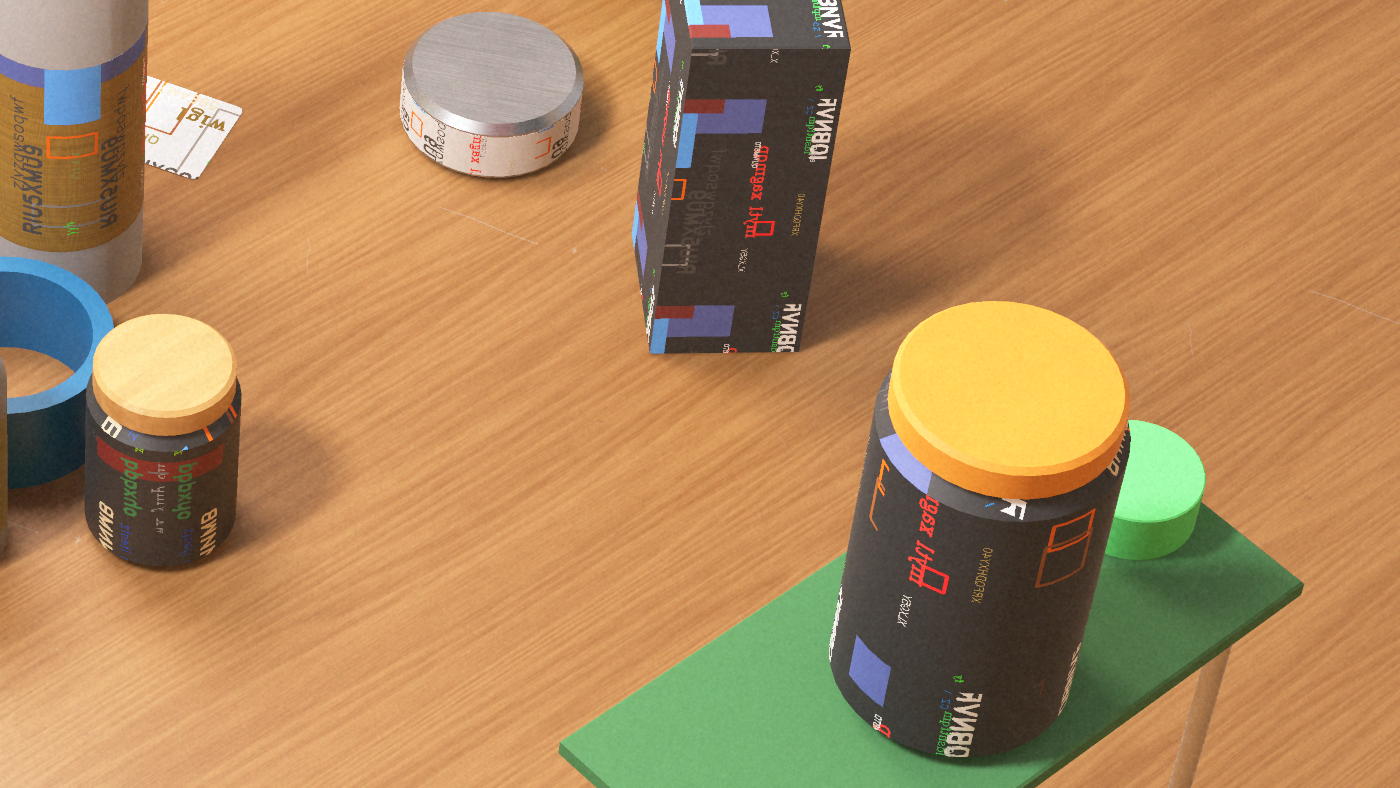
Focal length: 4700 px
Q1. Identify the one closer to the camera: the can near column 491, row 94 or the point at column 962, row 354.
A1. The point at column 962, row 354 is closest.

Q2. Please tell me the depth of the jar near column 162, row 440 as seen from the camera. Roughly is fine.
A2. About 2.0 metres from the camera.

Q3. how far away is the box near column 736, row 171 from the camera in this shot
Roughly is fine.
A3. It's roughly 2.1 metres from the lens.

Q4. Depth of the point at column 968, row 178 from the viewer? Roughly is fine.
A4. Roughly 2.2 metres.

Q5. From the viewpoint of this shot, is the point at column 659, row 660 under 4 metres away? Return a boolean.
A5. true

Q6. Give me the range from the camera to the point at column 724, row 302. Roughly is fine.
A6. 2.1 metres, roughly.

